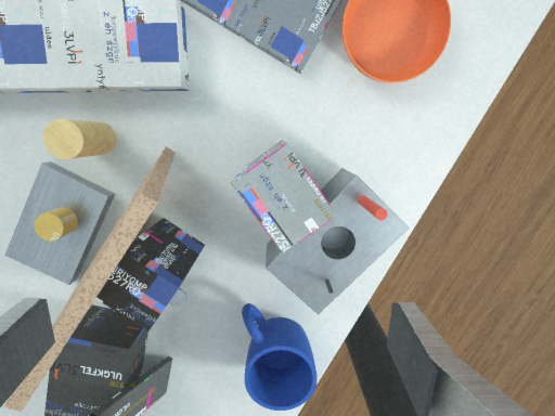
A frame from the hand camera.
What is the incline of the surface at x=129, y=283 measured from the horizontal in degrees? 0
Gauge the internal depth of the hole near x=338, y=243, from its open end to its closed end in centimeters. 3.0
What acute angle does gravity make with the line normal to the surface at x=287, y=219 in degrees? 0
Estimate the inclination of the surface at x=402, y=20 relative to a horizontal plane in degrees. 0
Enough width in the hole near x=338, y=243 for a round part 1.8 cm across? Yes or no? Yes.
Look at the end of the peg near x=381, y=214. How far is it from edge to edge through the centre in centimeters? 0.9
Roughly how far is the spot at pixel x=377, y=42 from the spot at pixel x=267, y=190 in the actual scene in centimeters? 20.6
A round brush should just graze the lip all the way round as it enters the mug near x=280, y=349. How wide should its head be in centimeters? 6.2
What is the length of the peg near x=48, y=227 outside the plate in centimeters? 2.6
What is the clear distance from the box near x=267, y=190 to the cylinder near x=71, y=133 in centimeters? 13.2
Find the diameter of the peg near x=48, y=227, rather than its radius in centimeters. 2.7
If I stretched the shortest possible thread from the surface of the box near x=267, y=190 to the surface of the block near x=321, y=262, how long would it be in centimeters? 0.4
